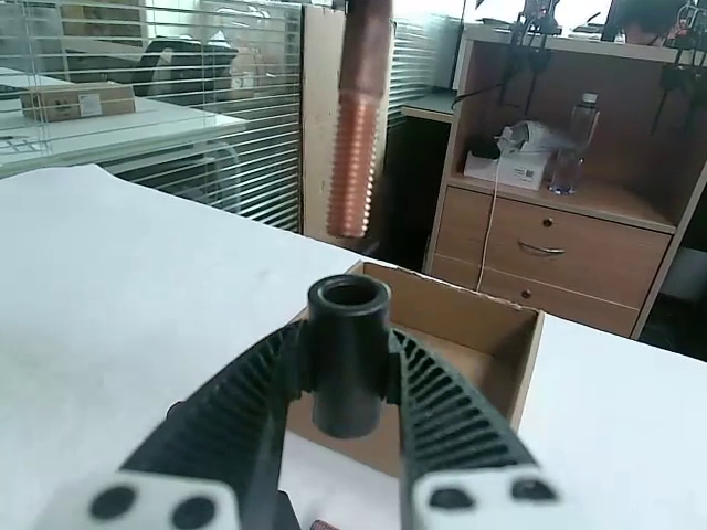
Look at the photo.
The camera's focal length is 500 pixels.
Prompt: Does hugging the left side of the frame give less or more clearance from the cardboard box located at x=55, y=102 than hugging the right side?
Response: less

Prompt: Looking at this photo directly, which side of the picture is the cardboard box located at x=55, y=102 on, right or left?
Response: left

